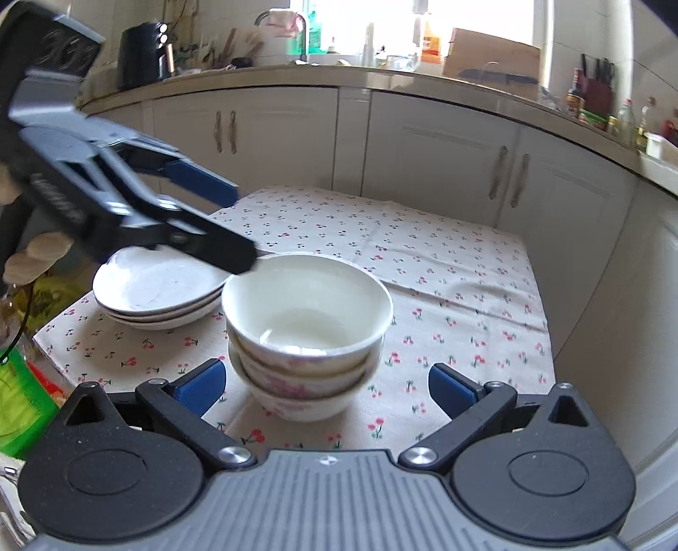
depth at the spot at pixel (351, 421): 8.9 inches
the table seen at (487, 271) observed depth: 16.4 inches
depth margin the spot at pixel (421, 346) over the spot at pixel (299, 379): 5.0 inches
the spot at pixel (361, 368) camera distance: 7.3 inches
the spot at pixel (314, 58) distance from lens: 41.4 inches
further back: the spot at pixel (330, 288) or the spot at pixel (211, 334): the spot at pixel (211, 334)
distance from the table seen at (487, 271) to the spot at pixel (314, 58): 46.0 inches
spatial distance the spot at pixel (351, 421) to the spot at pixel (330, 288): 4.2 inches
